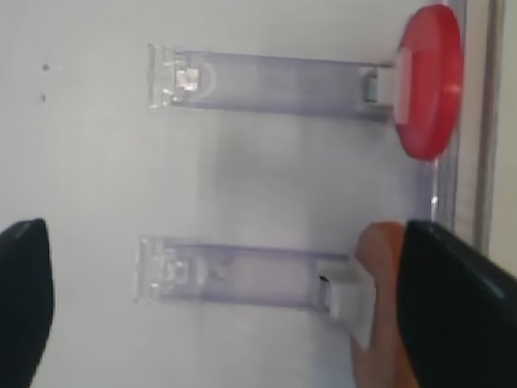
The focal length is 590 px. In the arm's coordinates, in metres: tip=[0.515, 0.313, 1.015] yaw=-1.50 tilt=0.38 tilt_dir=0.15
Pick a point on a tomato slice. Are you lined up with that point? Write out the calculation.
Tomato slice: pixel (433, 80)
Where the gripper would land: (231, 155)
Offset right in the image ≈ 0.101 m
Offset up in the image ≈ 0.042 m
Image right, in the arm's axes = (cos(yaw), sin(yaw)) = (cos(-1.50), sin(-1.50)) = (0.071, -0.997)
Image up, in the arm's axes = (-sin(yaw), cos(yaw)) = (0.997, 0.071)
Move = offset right × image right + offset up × image up = 0.101 × (0.071, -0.997) + 0.042 × (0.997, 0.071) = (0.049, -0.098) m
New position = tip + move = (0.515, 0.313) + (0.049, -0.098) = (0.564, 0.215) m
Length of the move = √(0.049² + (-0.098)²) = 0.110 m
Lined up (within 0.02 m)? 0.110 ≥ 0.02, so no
